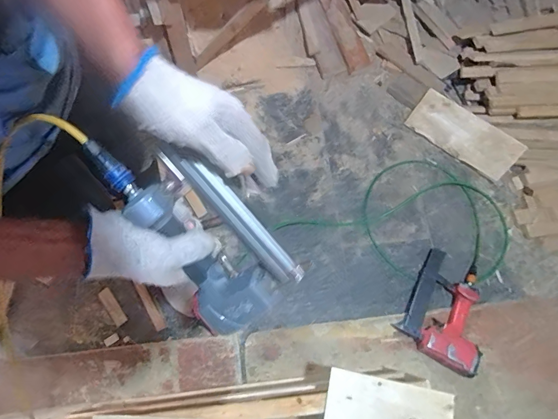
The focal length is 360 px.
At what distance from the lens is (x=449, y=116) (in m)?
1.283

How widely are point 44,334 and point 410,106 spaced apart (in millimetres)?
1443

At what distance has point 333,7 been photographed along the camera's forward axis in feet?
4.708

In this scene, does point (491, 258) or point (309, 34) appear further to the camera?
point (309, 34)

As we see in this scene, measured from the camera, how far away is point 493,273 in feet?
3.834

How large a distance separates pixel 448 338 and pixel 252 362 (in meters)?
0.556

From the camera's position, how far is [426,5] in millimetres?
1405

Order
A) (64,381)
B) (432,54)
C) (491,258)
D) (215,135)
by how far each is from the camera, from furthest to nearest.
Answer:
1. (432,54)
2. (491,258)
3. (64,381)
4. (215,135)

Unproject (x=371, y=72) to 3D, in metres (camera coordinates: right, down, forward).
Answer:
(0.341, -0.512, 1.393)

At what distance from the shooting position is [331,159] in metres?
1.316

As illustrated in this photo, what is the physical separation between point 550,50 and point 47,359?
6.193 feet

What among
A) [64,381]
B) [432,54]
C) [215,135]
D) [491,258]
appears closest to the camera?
[215,135]

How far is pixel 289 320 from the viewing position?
1.138m

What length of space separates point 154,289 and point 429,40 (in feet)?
4.285

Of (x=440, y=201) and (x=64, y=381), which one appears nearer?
(x=64, y=381)

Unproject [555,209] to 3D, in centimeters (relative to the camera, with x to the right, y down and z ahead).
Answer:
(84.8, 0.1, 119.4)

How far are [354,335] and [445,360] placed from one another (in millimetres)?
246

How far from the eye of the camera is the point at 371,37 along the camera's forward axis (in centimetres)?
143.9

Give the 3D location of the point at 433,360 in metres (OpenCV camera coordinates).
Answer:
(0.447, 0.441, 1.103)

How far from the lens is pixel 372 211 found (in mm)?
1258

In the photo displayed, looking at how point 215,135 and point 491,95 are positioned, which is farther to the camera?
point 491,95

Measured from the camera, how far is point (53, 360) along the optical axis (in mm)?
1083

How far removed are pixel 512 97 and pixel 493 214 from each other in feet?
1.275
